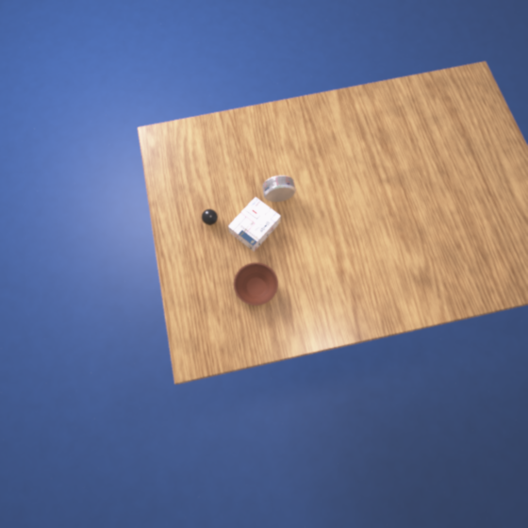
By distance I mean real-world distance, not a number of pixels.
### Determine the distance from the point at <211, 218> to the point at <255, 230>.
5 in.

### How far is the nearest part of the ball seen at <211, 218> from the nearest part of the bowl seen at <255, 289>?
6 in.

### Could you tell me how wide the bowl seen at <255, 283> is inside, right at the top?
4 in.

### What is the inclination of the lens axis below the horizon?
71°.

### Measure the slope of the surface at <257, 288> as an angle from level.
0°.

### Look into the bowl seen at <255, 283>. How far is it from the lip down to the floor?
1 in.

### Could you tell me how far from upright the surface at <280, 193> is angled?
0°.

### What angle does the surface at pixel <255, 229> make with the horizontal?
0°.

